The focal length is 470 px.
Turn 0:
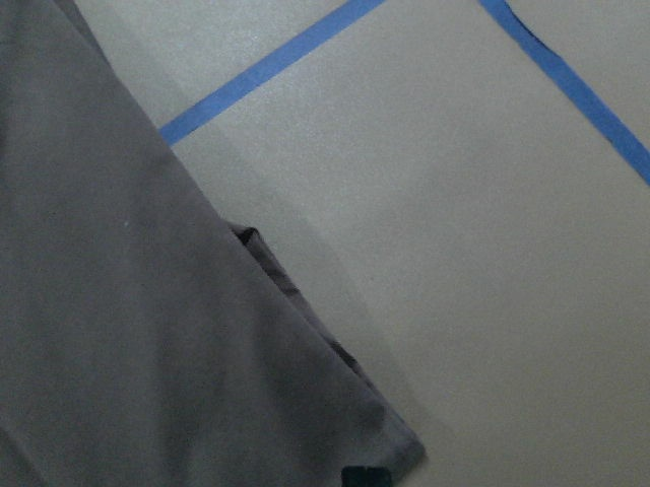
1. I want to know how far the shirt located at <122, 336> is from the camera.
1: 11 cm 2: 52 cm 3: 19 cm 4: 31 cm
3: 19 cm
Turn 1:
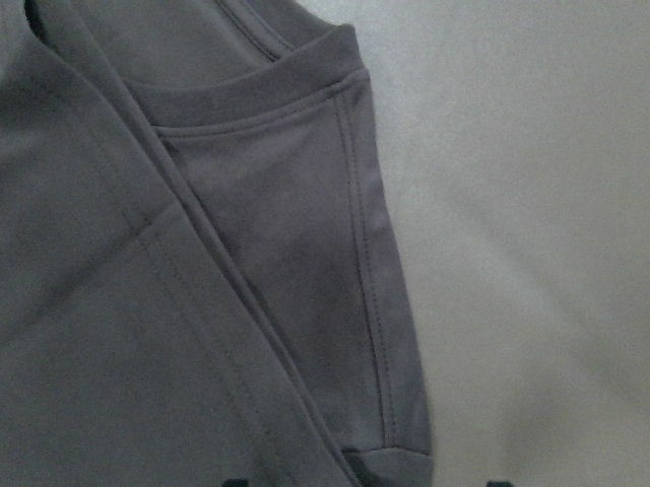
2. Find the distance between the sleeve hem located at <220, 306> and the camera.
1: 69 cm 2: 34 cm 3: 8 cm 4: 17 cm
4: 17 cm
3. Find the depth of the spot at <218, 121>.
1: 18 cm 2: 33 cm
1: 18 cm
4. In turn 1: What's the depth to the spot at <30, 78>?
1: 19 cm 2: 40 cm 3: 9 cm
1: 19 cm
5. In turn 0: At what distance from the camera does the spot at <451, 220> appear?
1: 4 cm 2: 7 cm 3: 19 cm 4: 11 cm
3: 19 cm
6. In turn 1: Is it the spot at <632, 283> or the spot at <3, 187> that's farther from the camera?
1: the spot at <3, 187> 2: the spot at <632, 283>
1: the spot at <3, 187>
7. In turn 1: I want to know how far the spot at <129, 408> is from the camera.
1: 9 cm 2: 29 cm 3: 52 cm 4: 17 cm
4: 17 cm
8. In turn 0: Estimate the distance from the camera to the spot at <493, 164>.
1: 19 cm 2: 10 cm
1: 19 cm
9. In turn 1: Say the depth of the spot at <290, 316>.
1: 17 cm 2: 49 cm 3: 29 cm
1: 17 cm
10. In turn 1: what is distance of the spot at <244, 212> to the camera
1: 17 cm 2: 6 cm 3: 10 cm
1: 17 cm
